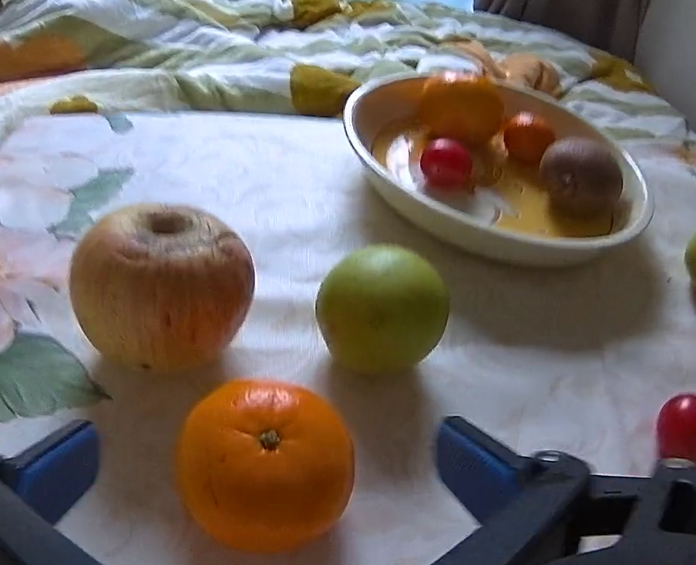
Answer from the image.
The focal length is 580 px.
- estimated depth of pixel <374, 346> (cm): 21.2
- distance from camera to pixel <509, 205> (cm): 33.1
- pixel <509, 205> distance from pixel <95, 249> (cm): 23.6
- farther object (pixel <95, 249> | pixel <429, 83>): pixel <429, 83>
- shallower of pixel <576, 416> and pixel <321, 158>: pixel <576, 416>
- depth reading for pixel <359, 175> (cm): 34.3
